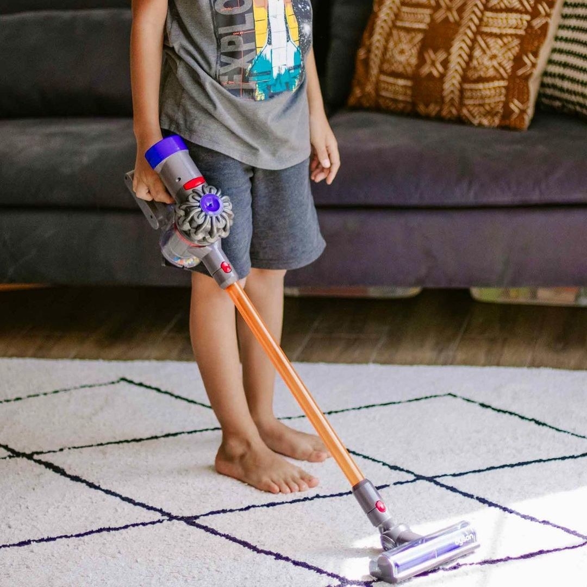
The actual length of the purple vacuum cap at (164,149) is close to 6.0 cm.
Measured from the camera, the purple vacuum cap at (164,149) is 203.7 cm away.
